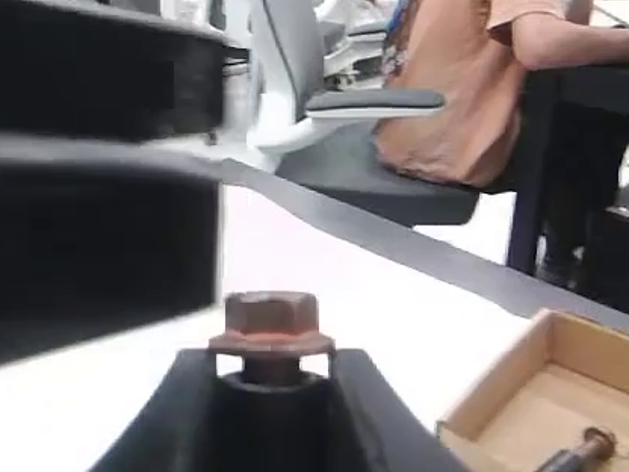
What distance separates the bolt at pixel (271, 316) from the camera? roughly 4.6 in
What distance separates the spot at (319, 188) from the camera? roughly 62.0 in
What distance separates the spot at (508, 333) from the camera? roughly 22.6 in
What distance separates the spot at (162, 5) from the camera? roughly 134.8 in
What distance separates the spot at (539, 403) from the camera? roughly 19.8 in
